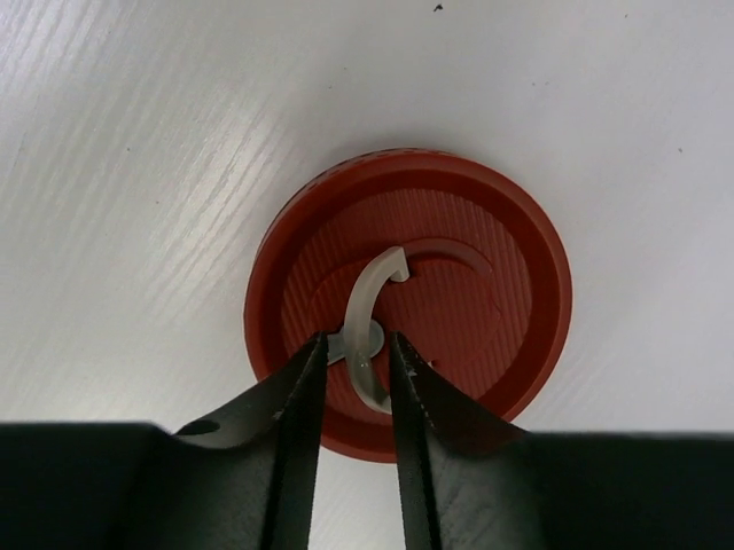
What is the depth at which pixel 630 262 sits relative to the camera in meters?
0.176

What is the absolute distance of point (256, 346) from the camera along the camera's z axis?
15.0 cm

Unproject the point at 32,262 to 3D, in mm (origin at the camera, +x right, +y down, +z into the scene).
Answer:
(-114, -5, 151)

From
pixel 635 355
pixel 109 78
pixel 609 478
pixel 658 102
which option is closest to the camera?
pixel 609 478

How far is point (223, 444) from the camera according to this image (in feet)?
0.209

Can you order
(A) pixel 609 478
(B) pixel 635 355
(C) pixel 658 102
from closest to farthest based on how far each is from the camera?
(A) pixel 609 478, (C) pixel 658 102, (B) pixel 635 355

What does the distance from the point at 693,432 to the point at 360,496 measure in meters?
0.155

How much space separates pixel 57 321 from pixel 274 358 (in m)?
0.079

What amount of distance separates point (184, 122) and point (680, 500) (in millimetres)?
154

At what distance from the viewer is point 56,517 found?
0.030m

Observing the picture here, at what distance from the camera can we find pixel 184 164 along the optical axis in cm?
14.8

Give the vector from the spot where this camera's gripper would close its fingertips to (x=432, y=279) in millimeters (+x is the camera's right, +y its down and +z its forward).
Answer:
(26, -20, 3)

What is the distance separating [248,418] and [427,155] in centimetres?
9.7

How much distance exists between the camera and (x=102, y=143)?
14.3 cm

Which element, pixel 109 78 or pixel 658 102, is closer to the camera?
pixel 109 78

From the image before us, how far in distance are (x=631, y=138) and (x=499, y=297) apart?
0.249 feet

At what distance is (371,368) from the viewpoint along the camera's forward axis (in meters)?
0.137

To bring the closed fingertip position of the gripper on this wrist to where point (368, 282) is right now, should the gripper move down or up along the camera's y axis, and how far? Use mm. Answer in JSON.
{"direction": "up", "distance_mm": 19}

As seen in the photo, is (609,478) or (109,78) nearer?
(609,478)

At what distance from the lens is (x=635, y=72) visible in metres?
0.155

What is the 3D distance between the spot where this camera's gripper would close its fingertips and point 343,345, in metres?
0.010

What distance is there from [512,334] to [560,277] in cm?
2.7

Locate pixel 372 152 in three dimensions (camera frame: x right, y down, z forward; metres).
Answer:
(0.002, -0.043, 0.153)

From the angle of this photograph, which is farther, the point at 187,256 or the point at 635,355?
the point at 635,355

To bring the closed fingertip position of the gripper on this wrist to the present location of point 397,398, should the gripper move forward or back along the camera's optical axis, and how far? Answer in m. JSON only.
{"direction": "back", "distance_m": 0.030}

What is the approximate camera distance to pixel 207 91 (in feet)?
0.467

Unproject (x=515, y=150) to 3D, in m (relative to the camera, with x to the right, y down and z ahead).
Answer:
(0.052, -0.045, 0.158)
